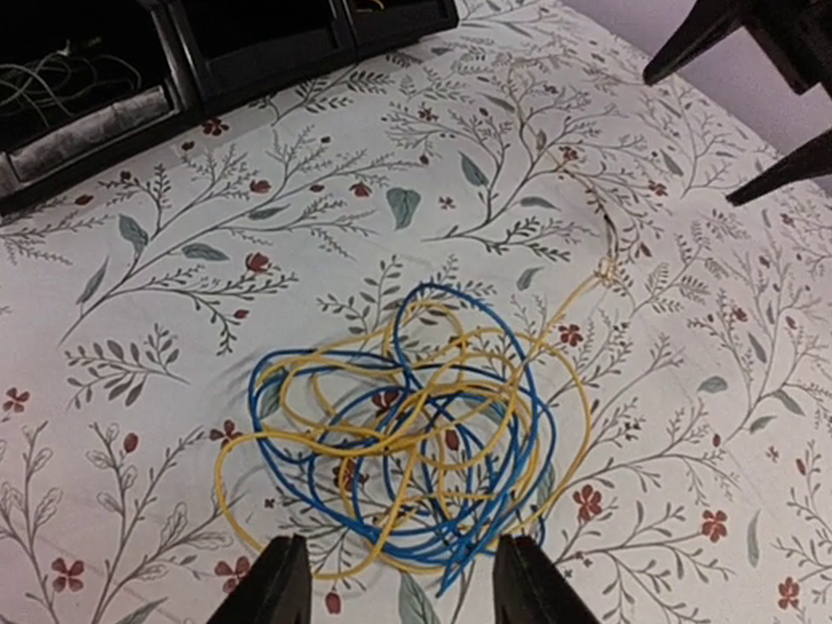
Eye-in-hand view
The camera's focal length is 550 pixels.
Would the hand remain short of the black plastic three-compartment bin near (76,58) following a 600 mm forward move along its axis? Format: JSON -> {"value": false}
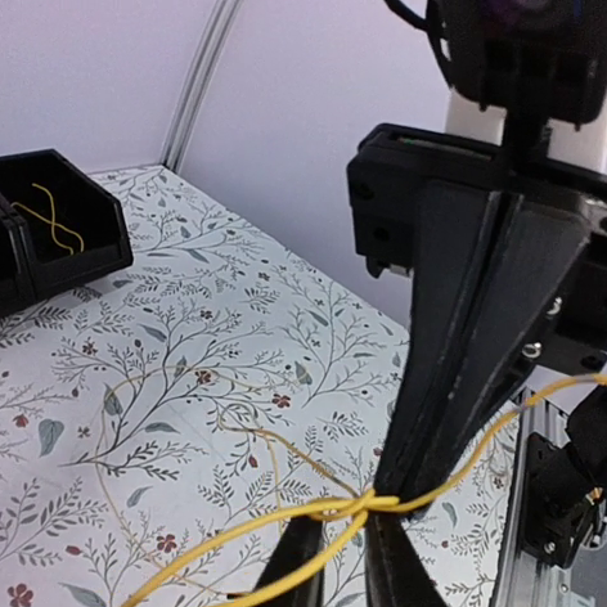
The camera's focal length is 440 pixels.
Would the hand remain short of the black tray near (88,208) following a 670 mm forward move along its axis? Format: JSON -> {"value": false}
